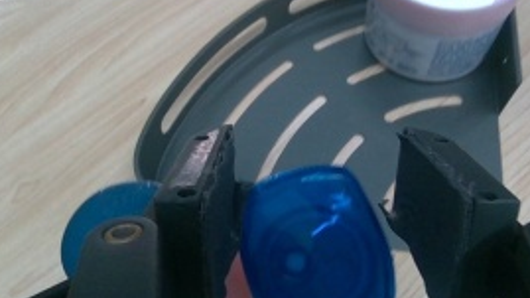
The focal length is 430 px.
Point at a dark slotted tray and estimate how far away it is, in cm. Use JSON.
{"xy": [284, 77], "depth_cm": 31.8}
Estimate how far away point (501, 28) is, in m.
0.29
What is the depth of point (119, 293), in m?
0.06
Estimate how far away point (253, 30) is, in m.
0.33
